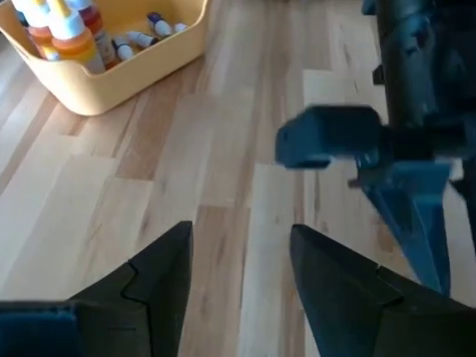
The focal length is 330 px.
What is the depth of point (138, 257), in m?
0.078
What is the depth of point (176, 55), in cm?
35.9
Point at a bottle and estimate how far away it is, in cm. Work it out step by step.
Position in the image: (72, 40)
Opposite edges: (56, 48), (88, 29)
Apparent size = sqrt((88 - 56)**2 + (48 - 29)**2) = 37 px
Physical size ~ 3.2 cm
Depth = focal length * physical size / apparent size = 330 * 3.2 / 37 = 28.5 cm
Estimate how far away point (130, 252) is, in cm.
25.4
